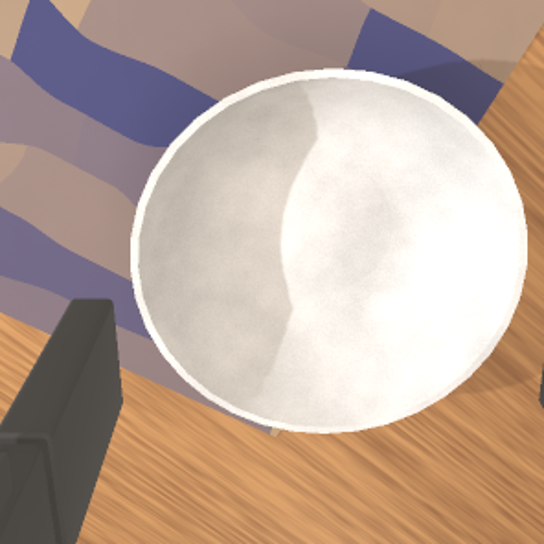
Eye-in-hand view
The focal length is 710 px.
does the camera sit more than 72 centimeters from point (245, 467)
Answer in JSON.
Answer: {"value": false}
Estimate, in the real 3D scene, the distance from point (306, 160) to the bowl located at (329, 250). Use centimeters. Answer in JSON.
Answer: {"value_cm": 4.2}
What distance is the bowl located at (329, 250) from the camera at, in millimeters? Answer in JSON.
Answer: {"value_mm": 311}
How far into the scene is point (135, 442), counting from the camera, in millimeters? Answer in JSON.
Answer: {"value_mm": 359}
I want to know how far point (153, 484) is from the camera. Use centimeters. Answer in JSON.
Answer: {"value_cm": 37.0}
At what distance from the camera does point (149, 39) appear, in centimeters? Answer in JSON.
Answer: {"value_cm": 27.5}
